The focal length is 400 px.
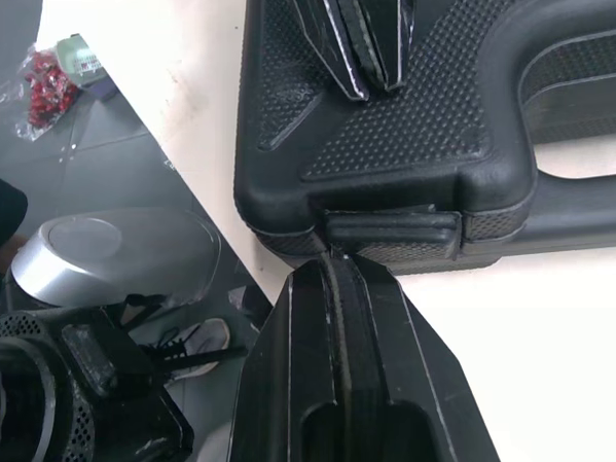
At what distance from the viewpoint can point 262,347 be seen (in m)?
0.067

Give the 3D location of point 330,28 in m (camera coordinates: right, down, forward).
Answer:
(0.005, -0.043, 0.085)

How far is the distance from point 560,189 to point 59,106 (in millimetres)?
1284

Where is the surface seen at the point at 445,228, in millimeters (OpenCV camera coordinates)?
(31, 0, 90)

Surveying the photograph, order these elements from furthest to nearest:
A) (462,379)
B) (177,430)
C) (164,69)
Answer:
(177,430) > (164,69) > (462,379)

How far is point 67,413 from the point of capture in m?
0.244

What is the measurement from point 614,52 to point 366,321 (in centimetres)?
9.2

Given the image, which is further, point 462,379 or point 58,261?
point 58,261

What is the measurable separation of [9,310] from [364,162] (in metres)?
0.338

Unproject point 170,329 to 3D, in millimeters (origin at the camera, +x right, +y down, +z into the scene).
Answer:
(-291, 209, 856)

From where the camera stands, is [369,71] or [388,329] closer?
[388,329]

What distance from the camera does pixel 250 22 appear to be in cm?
12.2

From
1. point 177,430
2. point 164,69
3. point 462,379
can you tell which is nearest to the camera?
point 462,379

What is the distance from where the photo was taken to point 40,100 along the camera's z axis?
1.095 metres

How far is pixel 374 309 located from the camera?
6.8 cm

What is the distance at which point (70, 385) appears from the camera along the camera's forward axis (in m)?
0.250

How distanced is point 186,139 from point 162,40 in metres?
0.068

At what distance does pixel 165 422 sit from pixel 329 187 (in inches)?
10.50

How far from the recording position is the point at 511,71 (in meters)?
0.087

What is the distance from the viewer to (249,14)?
12.5 cm

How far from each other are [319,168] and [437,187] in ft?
0.085

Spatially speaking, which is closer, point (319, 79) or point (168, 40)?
point (319, 79)

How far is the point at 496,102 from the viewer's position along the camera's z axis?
84 mm
